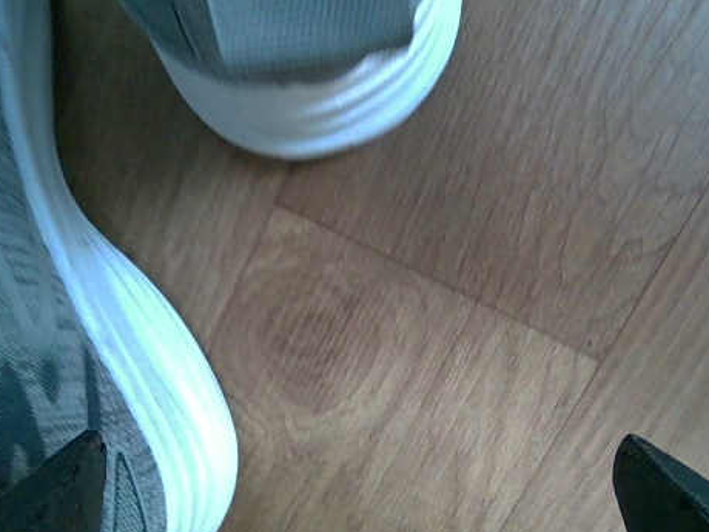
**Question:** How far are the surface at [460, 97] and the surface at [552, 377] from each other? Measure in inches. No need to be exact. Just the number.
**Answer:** 3

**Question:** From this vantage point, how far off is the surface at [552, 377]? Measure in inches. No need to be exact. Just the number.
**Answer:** 7

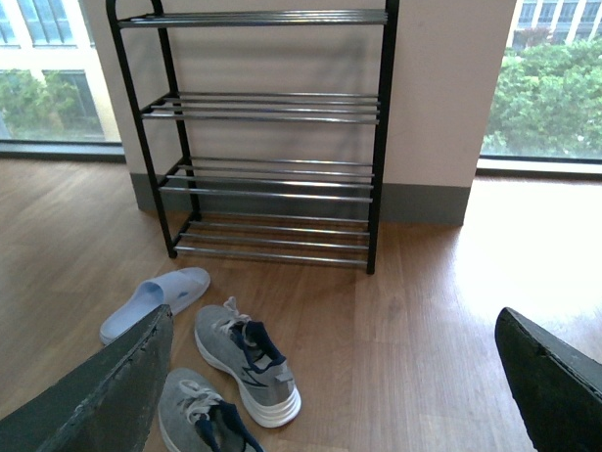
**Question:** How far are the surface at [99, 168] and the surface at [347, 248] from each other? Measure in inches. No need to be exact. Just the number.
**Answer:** 40

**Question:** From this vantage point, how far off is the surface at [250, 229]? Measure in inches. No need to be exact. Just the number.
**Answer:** 43

